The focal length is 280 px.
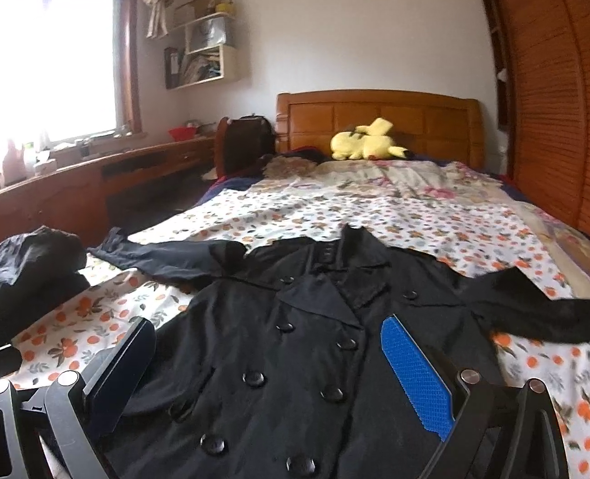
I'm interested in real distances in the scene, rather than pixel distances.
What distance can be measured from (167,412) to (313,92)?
6.667 ft

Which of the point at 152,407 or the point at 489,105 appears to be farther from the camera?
the point at 489,105

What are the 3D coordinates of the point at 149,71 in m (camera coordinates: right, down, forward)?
(-1.110, -1.337, 1.677)

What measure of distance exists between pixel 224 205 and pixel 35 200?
0.84m

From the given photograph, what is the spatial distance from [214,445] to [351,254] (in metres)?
0.45

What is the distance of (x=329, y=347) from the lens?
34.2 cm

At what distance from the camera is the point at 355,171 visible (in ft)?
4.90

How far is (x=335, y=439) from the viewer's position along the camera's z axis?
205mm

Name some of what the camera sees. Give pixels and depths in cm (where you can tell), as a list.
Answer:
- wooden counter [55, 184]: 84.7 cm
- window [28, 62]

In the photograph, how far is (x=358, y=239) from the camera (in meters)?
0.64

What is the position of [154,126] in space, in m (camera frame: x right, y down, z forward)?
(-1.079, -0.889, 1.841)

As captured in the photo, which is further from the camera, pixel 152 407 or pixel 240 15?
pixel 240 15

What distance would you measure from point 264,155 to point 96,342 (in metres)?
1.60

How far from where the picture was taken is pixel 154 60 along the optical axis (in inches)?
66.42

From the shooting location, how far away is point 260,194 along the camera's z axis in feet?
3.98

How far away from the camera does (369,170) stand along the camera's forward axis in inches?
58.06

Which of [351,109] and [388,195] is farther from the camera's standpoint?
[351,109]

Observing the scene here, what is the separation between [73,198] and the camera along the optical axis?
951 millimetres
